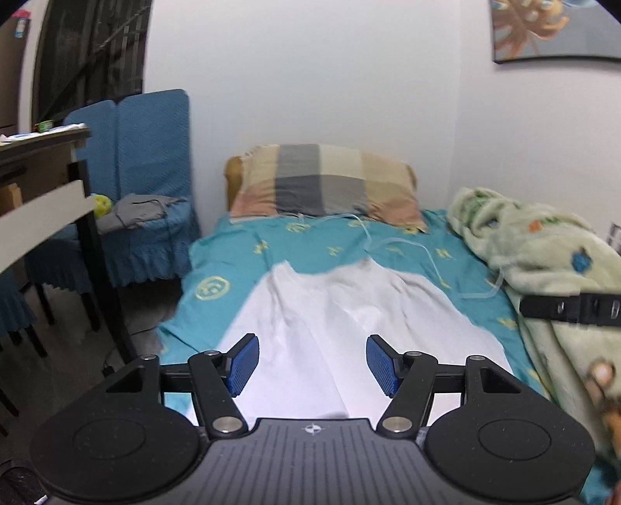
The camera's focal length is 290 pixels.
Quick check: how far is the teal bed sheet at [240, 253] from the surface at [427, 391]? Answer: 68.4 cm
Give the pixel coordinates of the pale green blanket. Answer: [543, 248]
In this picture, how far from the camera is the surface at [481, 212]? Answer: 80.2 cm
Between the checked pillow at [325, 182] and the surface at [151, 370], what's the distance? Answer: 103.8 cm
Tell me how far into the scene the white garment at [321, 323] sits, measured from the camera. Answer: 46.6 cm
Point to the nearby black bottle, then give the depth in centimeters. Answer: I can't tell, because I don't see any nearby black bottle.
